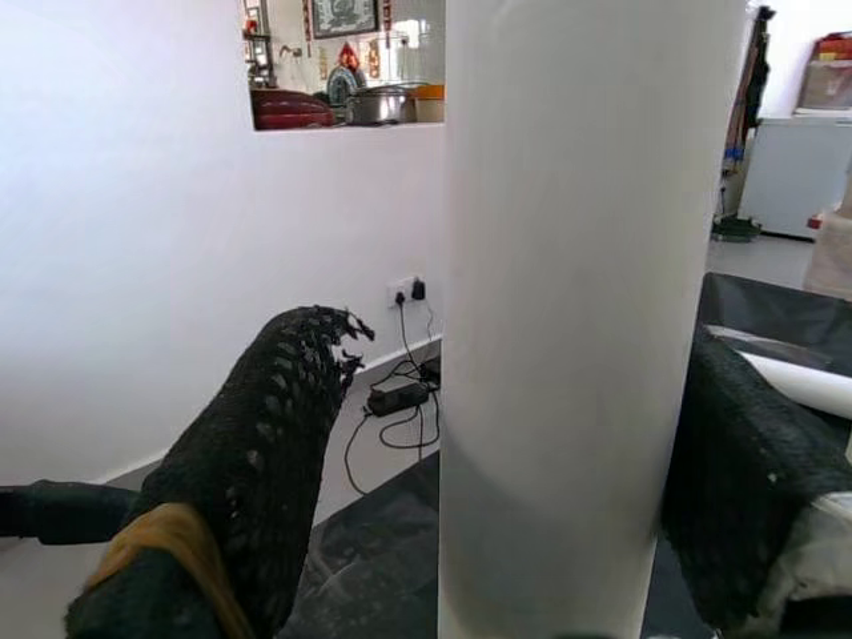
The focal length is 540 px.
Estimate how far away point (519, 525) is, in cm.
7.2
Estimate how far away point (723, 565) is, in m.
0.065
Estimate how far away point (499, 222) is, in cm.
6.3
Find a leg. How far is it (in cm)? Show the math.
Location: (585, 320)
Endpoints: (445, 317), (694, 320)
Size in pixels = sqrt((694 - 445)**2 + (320 - 317)**2) = 249 px
True size ~ 3.1 cm
Distance = focal length * true size / size in pixels = 540 * 3.1 / 249 = 6.7 cm
